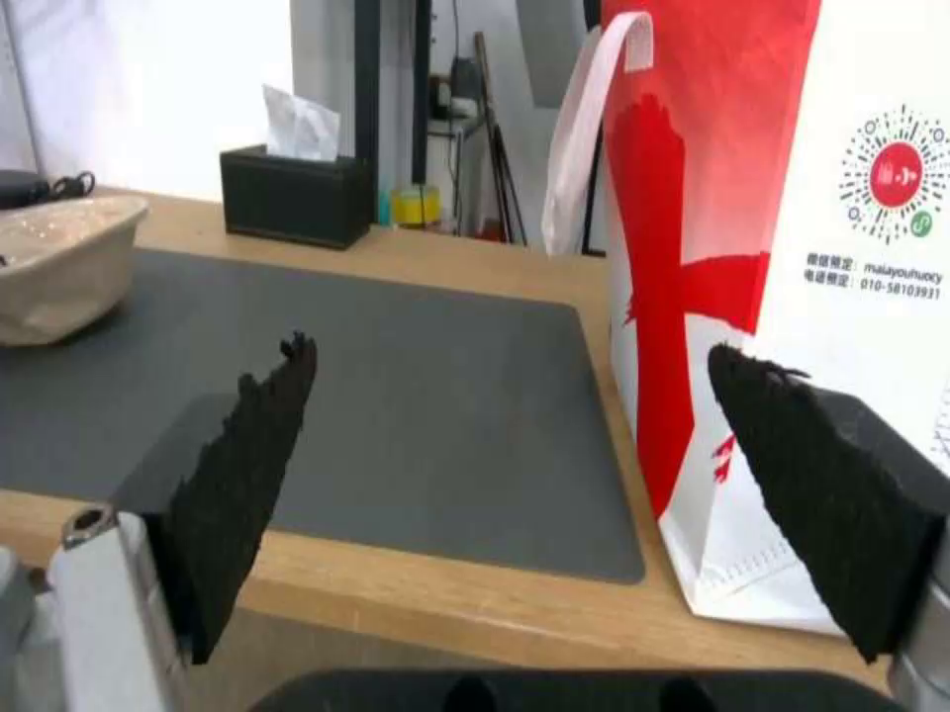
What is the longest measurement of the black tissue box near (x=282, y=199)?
~234 millimeters
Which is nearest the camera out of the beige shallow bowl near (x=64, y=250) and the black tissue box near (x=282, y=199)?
the beige shallow bowl
